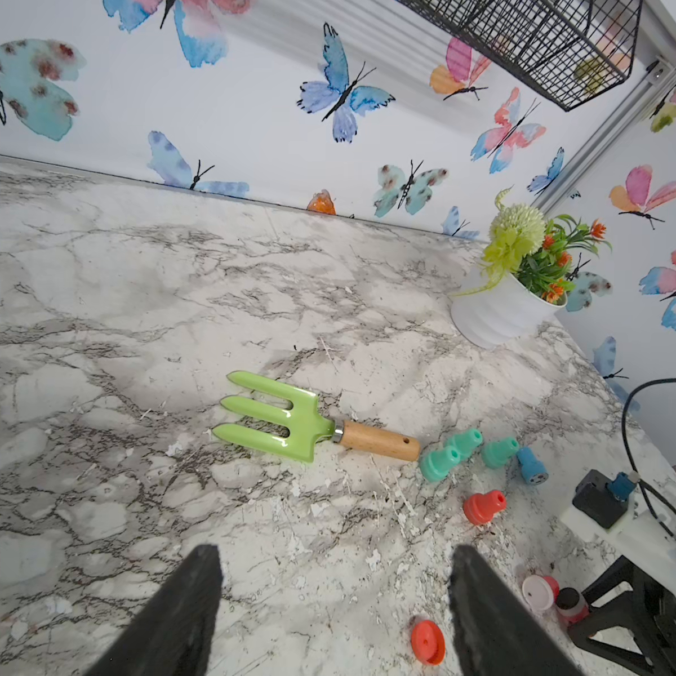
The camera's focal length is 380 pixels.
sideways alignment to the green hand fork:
Left by 2.0 centimeters.
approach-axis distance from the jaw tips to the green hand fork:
21.7 centimeters.
